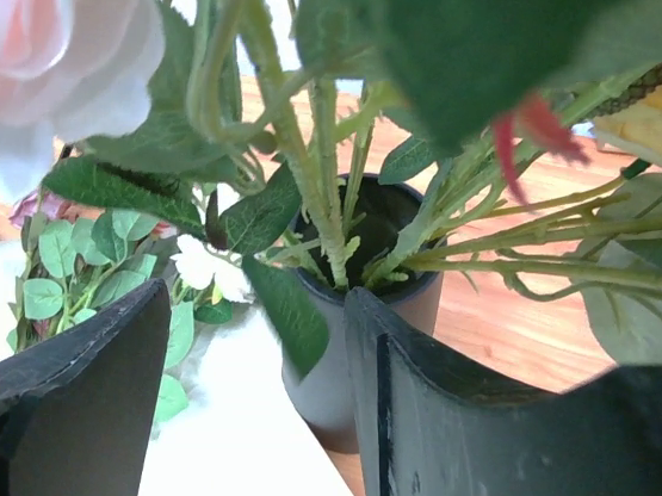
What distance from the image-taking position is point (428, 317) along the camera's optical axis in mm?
243

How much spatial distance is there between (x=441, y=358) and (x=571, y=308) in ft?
1.29

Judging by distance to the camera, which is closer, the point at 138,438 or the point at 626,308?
the point at 138,438

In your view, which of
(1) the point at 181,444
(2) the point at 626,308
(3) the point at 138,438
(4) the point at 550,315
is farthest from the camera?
(4) the point at 550,315

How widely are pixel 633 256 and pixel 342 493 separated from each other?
25.3cm

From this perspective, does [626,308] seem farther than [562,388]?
No

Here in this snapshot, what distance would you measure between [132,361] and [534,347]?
1.241ft

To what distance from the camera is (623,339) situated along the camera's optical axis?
14.9 cm

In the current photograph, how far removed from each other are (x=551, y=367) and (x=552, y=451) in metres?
0.41

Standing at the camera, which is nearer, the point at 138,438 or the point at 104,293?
the point at 138,438

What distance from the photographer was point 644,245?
0.436ft

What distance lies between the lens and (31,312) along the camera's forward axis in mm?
368

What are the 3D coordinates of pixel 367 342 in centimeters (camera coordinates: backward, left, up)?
(-10.6, -0.7, -1.9)

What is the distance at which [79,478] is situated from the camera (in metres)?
0.08

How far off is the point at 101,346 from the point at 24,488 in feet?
0.10

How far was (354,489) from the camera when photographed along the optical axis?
0.35m

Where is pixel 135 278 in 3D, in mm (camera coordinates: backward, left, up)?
(-392, 155, -24)

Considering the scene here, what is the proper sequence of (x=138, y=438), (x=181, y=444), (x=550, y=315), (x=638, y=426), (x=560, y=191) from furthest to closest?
(x=560, y=191), (x=550, y=315), (x=181, y=444), (x=138, y=438), (x=638, y=426)

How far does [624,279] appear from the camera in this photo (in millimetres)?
133

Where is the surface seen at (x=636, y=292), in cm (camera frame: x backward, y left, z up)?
(-13.5, -7.5, -1.1)

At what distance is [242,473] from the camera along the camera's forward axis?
361mm

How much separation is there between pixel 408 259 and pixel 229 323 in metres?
0.24

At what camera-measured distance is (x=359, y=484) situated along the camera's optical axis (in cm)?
35.0
